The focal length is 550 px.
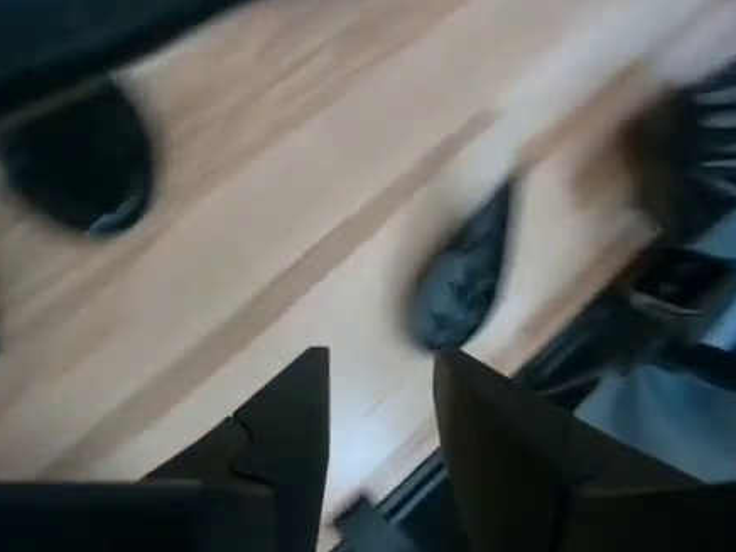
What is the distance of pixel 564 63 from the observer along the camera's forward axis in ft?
0.898

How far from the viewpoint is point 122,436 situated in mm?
209

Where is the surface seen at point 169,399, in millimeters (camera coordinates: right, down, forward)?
(-80, 50, 215)

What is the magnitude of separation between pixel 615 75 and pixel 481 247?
0.409ft

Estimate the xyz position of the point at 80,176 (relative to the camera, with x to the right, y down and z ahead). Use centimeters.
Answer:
(-9.2, -3.2, 17.0)

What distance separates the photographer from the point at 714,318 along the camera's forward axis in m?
0.303

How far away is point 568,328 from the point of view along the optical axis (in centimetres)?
33.0

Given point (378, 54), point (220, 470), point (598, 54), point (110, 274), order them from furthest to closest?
1. point (598, 54)
2. point (378, 54)
3. point (110, 274)
4. point (220, 470)

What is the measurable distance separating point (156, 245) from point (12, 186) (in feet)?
0.165

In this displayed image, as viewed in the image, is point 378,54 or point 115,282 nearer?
point 115,282

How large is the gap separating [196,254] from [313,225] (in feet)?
0.162

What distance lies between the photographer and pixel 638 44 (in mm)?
296

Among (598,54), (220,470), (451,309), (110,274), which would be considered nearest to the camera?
(220,470)

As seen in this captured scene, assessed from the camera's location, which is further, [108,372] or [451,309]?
[451,309]

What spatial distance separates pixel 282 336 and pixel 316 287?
0.084ft

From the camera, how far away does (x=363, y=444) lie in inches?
10.79

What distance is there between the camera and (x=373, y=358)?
0.262 metres

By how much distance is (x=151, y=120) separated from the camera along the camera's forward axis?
185mm

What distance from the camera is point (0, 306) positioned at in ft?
0.575

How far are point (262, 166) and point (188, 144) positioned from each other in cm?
2.9

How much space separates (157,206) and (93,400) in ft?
0.254

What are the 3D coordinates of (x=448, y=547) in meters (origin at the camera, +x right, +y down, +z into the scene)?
(0.047, 0.159, 0.321)

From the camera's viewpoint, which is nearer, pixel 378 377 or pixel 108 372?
pixel 108 372
